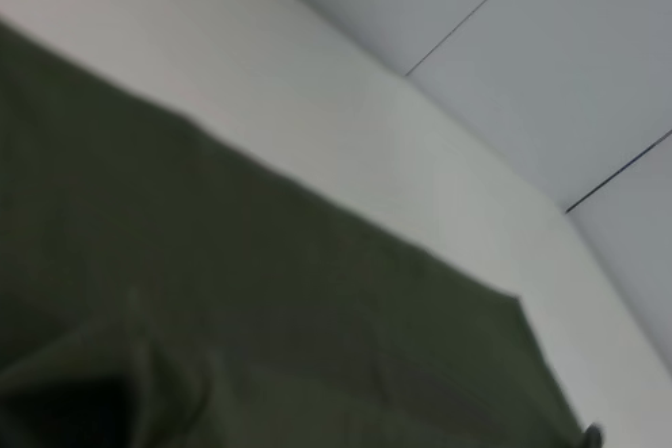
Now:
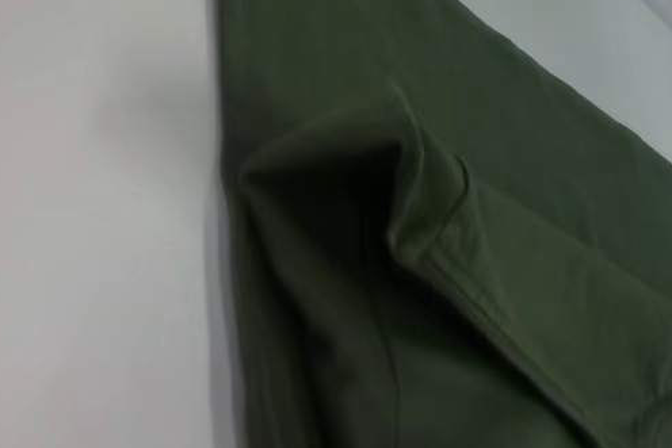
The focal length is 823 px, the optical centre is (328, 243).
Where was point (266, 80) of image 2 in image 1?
[21, 280]
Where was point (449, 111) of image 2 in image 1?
[230, 268]
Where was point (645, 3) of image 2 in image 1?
[443, 110]
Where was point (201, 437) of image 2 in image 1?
out of view
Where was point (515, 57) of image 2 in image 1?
[304, 196]
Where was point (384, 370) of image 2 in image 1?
out of view
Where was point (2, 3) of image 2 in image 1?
out of view
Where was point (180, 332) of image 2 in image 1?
out of view
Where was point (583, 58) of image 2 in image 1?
[377, 181]
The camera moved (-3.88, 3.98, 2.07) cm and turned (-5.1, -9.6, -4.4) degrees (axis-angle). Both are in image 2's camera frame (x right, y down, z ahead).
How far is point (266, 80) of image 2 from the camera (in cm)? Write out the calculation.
In image 1: (21, 280)
Lens distortion: small
Without the rotation = (21, 280) rotated by (5.1, 9.6, 4.4) degrees = (171, 189)
Disparity in y = 189 − 80 = 109 px
Pixels from centre = 189 − 243 = -54 px
Depth = (focal length × move down − pixels from centre × move ahead) / disparity = (823 × 3.98 − (-54) × 2.07) / 109 = (3275.54 − (-111.78)) / 109 = 3387.32 / 109 = 31.1 cm
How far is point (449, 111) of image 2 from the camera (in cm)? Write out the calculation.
In image 1: (230, 268)
Lens distortion: small
Without the rotation = (230, 268) rotated by (5.1, 9.6, 4.4) degrees = (369, 192)
Disparity in y = 192 − 111 = 81 px
Pixels from centre = 192 − 243 = -51 px
Depth = (focal length × move down − pixels from centre × move ahead) / disparity = (823 × 3.98 − (-51) × 2.07) / 81 = (3275.54 − (-105.57)) / 81 = 3381.11 / 81 = 41.7 cm
